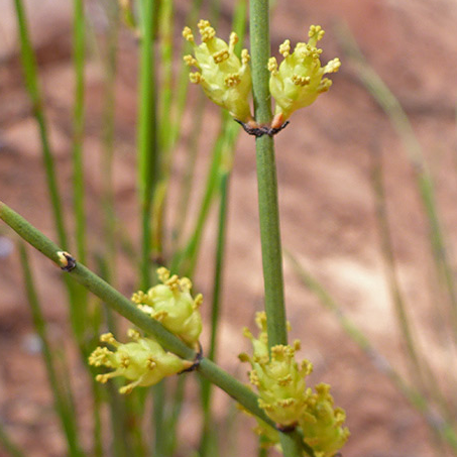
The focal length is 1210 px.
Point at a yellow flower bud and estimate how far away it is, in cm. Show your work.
Pixel: (277, 377)
Edges: (256, 316), (295, 424)
Apparent span = √((295 - 256)² + (424 - 316)²) = 115 px
True span ≈ 1.1 cm
Distance from the camera = focal length × true span / apparent span = 1210 × 1.1 / 115 = 11.6 cm
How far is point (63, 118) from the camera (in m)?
0.511
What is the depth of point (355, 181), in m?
0.605
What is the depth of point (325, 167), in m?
0.608
